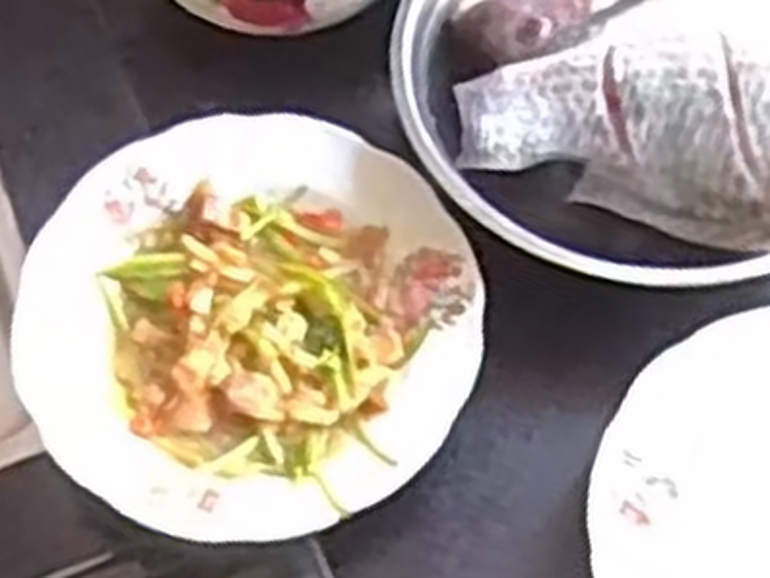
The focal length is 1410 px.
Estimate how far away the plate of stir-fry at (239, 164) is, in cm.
61.5
